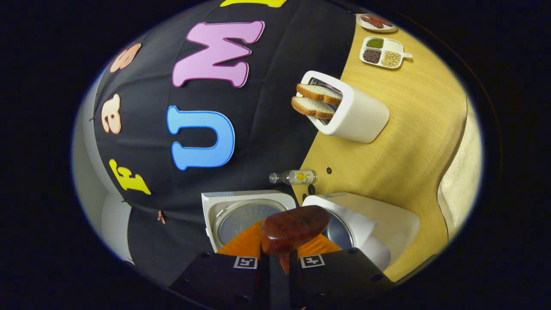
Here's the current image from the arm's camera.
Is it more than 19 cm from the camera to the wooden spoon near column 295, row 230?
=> no
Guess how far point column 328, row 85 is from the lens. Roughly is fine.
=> 26 cm
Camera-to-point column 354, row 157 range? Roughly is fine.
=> 38 cm
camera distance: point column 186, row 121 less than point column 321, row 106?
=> no
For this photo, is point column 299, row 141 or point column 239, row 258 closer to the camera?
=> point column 239, row 258
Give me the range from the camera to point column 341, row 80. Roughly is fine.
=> 39 cm
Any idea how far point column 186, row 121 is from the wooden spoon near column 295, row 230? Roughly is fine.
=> 56 cm
